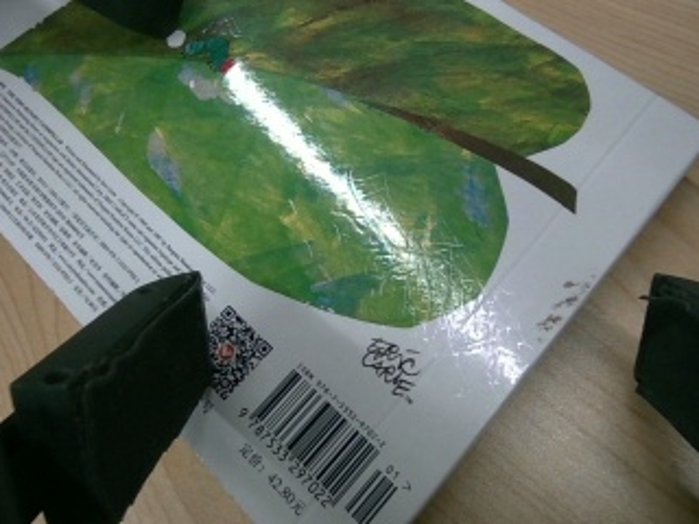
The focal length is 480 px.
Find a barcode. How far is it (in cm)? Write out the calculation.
Location: (333, 450)
Endpoints: (270, 393), (357, 479)
Size in the image = √((357 − 270)² + (479 − 393)²) = 122 px
Physical size ≈ 2.4 cm
Distance from the camera = focal length × physical size ÷ size in the image = 480 × 2.4 ÷ 122 = 9.4 cm
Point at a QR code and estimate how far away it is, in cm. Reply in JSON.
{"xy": [239, 348], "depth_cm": 9.1}
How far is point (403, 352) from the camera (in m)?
0.095
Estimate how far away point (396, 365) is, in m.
0.094
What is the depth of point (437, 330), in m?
0.096
